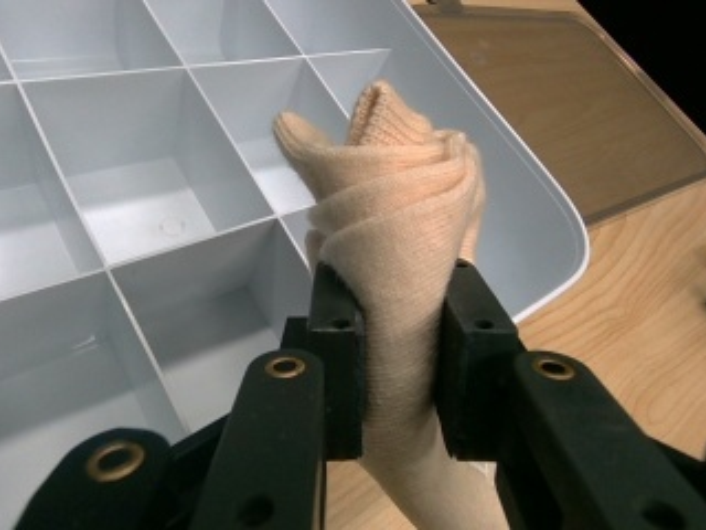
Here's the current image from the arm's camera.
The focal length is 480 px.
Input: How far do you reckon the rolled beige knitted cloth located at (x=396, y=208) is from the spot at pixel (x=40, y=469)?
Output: 154 mm
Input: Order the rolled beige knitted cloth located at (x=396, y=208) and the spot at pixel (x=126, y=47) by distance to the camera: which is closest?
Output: the rolled beige knitted cloth located at (x=396, y=208)
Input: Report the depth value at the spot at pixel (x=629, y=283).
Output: 341 mm
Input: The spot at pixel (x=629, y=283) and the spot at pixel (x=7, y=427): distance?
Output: 364 mm
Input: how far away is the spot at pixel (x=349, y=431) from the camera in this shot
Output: 79 mm
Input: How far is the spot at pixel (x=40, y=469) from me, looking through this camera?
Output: 156 mm
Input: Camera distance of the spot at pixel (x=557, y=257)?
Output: 218 mm
